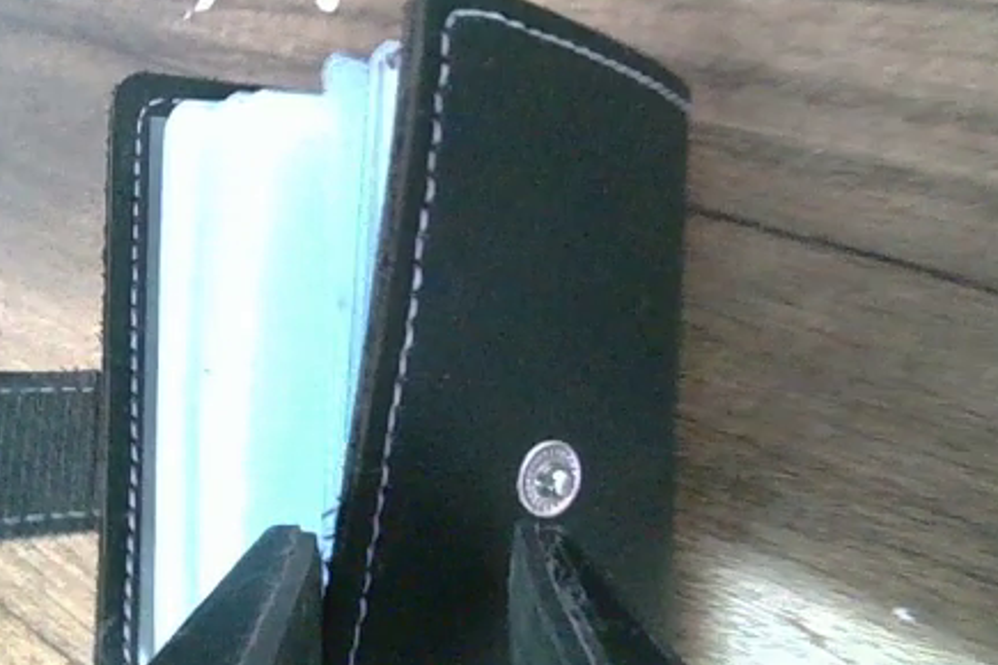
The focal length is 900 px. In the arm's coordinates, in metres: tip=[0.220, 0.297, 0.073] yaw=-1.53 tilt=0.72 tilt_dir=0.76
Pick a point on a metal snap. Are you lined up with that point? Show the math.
Metal snap: at (544, 478)
Going straight down, the gripper lands at: (416, 582)
Error right in the picture ≈ 0.008 m
Error up in the picture ≈ 0.010 m
Picture right, in the arm's axes = (cos(yaw), sin(yaw)) = (cos(-1.53), sin(-1.53)) = (0.041, -0.999)
Picture up, in the arm's axes = (-sin(yaw), cos(yaw)) = (0.999, 0.041)
Move = error right · picture right + error up · picture up = 0.008 · (0.041, -0.999) + 0.010 · (0.999, 0.041) = (0.010, -0.008) m
Goal = tip + move = (0.220, 0.297) + (0.010, -0.008) = (0.230, 0.289) m
Length of the move = √(0.010² + (-0.008)²) = 0.013 m
Lined up (within 0.02 m)? 0.013 < 0.02, so yes
